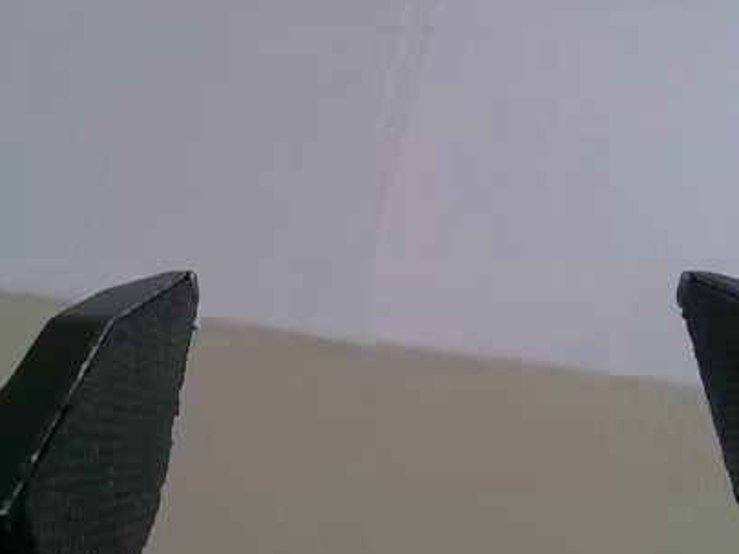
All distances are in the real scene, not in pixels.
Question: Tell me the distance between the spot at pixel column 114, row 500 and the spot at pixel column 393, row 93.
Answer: about 0.552 meters

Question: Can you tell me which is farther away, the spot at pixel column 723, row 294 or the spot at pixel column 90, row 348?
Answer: the spot at pixel column 723, row 294

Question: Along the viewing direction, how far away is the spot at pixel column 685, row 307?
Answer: about 0.106 meters

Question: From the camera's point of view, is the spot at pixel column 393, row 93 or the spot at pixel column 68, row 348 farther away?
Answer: the spot at pixel column 393, row 93

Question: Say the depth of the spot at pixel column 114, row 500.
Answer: about 0.077 meters

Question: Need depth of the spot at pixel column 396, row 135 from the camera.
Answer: about 0.612 meters

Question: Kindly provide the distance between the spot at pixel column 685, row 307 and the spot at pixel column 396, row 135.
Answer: about 0.522 meters

